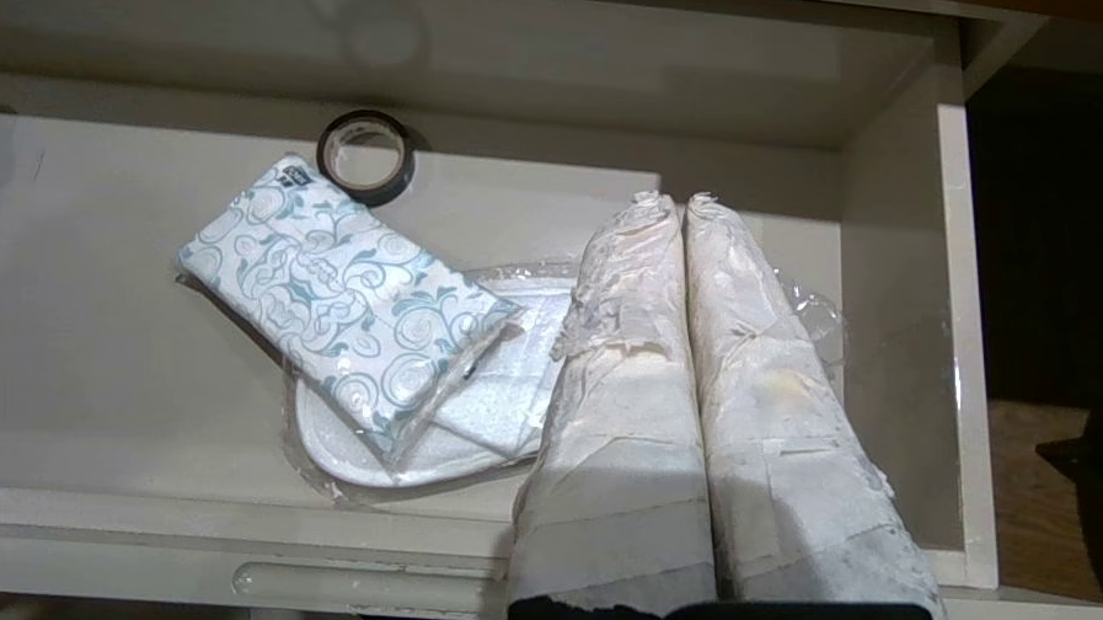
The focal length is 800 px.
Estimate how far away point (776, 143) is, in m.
0.55
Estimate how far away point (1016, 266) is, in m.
0.95
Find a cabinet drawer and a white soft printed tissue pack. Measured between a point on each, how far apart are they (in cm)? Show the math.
Cabinet drawer: pixel (51, 406), depth ≈ 48.0 cm
White soft printed tissue pack: pixel (379, 322), depth ≈ 43.5 cm
Offset in the image plane ≈ 22.2 cm
Depth offset = 48.0 − 43.5 = 4.5 cm
Straight-line distance = √(offset in the image plane² + depth offset²) = √(22.2² + 4.5²) = 22.7 cm
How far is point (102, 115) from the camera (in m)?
0.53
